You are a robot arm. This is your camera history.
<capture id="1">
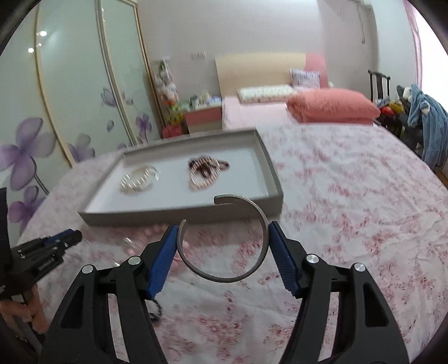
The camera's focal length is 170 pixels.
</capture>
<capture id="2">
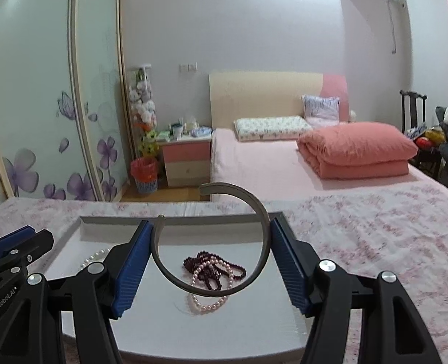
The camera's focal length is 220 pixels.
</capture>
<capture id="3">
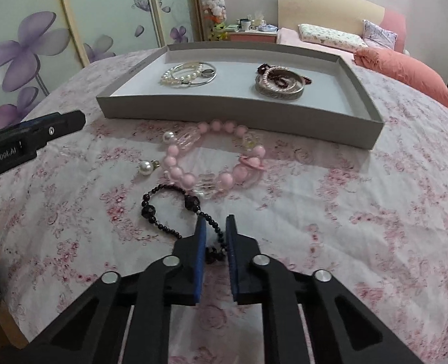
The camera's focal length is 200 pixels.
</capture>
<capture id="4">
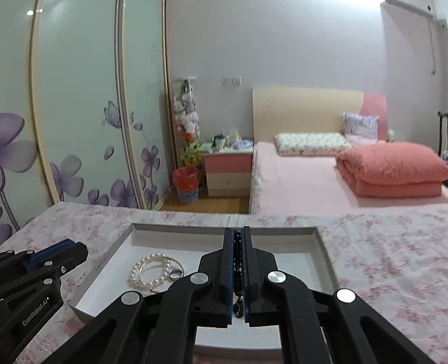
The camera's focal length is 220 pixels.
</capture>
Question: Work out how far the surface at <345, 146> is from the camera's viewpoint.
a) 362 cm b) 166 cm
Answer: b

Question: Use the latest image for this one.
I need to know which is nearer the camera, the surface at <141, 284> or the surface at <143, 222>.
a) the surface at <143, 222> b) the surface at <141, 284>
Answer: b

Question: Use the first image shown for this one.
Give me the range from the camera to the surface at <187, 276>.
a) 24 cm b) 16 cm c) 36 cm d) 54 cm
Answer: b

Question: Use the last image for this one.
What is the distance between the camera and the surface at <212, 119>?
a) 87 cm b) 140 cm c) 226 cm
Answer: c

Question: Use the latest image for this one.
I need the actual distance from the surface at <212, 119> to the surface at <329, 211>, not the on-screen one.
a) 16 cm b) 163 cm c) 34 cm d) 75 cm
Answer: b

